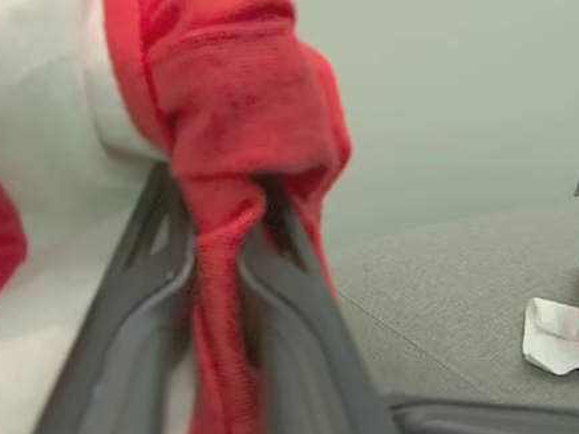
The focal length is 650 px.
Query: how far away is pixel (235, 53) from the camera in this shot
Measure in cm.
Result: 7.5 cm
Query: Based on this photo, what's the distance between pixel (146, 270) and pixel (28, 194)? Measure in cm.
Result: 2.2 cm
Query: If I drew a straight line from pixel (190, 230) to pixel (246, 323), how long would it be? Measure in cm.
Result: 1.3 cm
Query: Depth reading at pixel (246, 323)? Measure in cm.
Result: 7.7 cm
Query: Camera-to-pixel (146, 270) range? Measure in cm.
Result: 7.5 cm
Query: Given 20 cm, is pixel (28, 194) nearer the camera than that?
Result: yep
